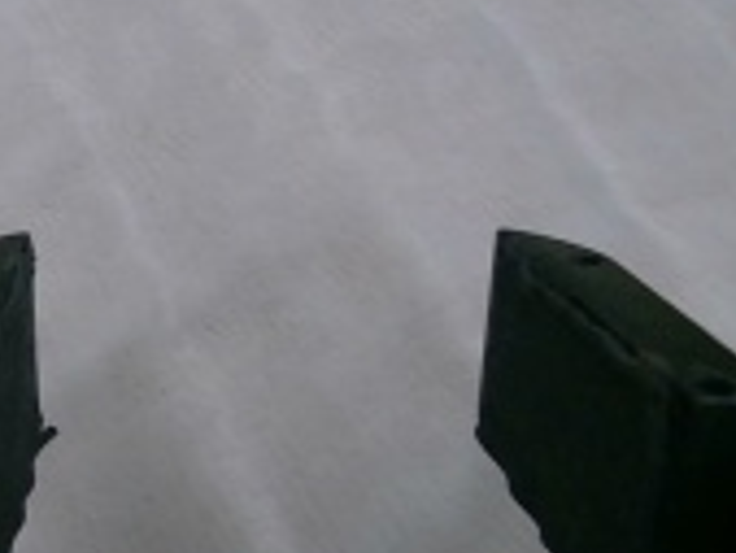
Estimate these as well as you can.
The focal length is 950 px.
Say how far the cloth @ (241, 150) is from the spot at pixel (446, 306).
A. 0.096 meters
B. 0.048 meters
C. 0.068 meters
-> B.
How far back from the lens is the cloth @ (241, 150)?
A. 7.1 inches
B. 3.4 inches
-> A.
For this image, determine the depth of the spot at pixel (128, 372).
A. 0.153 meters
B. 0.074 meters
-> A.
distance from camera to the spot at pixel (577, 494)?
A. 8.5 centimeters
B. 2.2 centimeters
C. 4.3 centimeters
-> A.
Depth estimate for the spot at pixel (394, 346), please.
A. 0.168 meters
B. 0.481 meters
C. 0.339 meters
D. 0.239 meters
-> A.
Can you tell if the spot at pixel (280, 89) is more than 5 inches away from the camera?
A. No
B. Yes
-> B.
